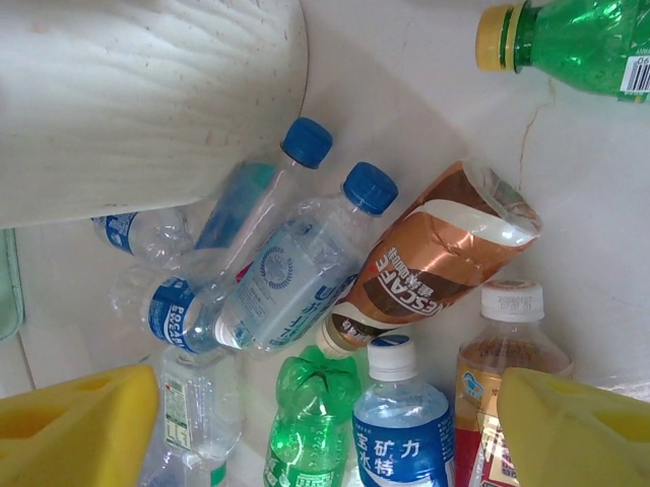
Looking down the gripper's axis, the fingertips are behind the brown coffee bottle near (437, 259) by 10.7 centimetres.
In the camera picture, the vertical way to aim at the yellow cap near (493, 39) is up.
I need to move sideways to line up with the brown coffee bottle near (437, 259), and the move is 5.5 centimetres to the right.
Measured along the approach axis, the fingertips are short of the yellow cap near (493, 39) by 14.6 centimetres.
